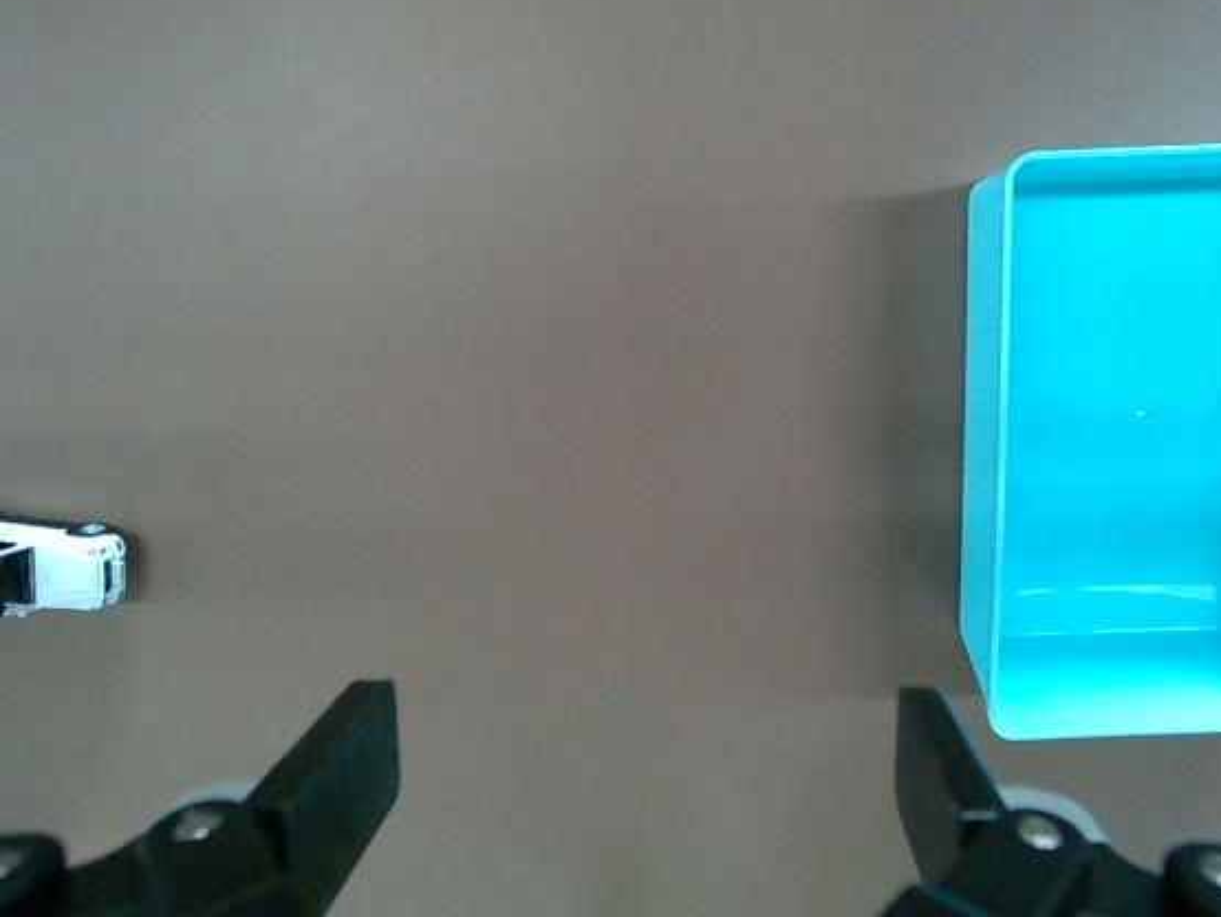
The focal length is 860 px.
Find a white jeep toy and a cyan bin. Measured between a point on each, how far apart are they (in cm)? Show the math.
White jeep toy: pixel (65, 569), depth ≈ 53.8 cm
Cyan bin: pixel (981, 523), depth ≈ 49.6 cm
Offset in the image plane ≈ 57.1 cm
Depth offset = 53.8 − 49.6 = 4.2 cm
Straight-line distance = √(offset in the image plane² + depth offset²) = √(57.1² + 4.2²) = 57.3 cm
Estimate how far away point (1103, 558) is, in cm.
56.4
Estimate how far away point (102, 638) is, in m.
0.59
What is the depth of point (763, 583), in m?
0.57
